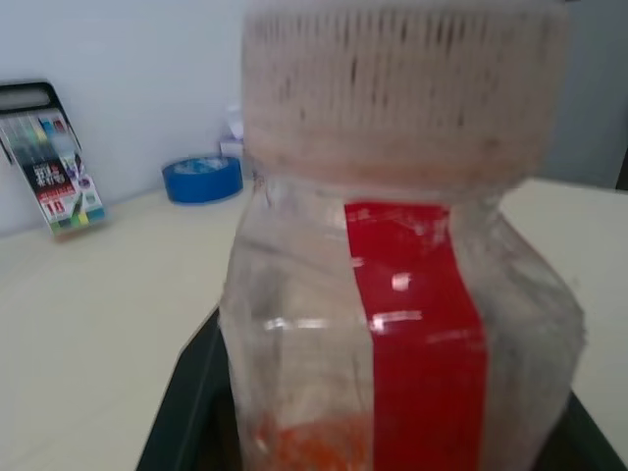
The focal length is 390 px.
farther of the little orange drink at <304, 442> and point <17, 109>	point <17, 109>
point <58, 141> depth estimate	481 mm
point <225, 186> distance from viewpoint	578 mm
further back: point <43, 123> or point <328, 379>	point <43, 123>
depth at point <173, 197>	577 mm
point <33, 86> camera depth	480 mm
